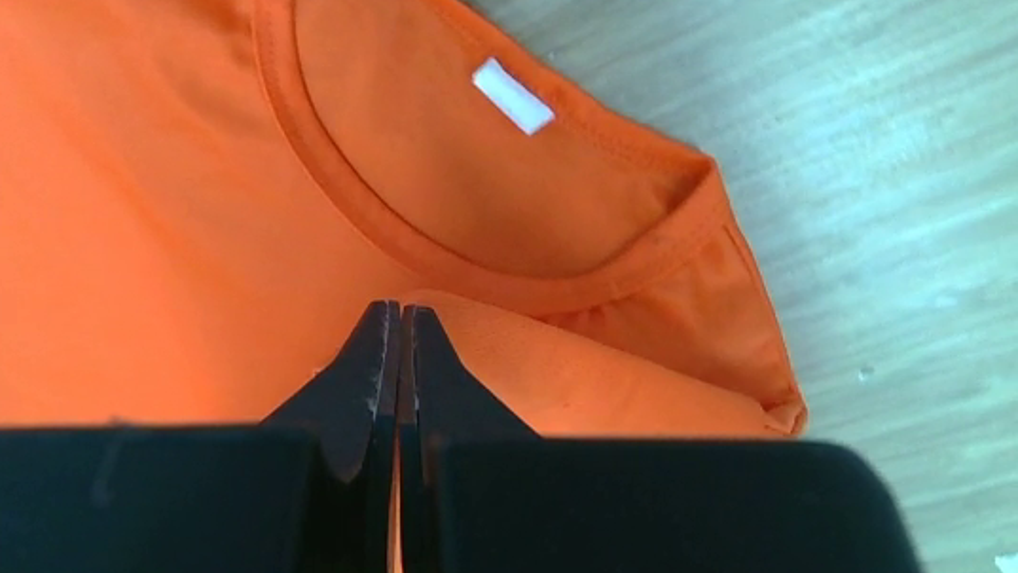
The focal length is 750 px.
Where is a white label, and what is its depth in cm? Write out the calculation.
Pixel: (507, 92)
Edge pixels: (479, 68), (542, 125)
Size in pixels = √((542 - 479)² + (125 - 68)²) = 85 px
True size ≈ 2.8 cm
Distance from the camera = focal length × true size / size in pixels = 750 × 2.8 / 85 = 24.7 cm
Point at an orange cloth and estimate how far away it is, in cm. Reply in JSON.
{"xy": [122, 171], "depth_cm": 29.1}
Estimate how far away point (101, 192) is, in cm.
29.6
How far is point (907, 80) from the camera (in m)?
0.223
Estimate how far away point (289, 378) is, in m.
0.299
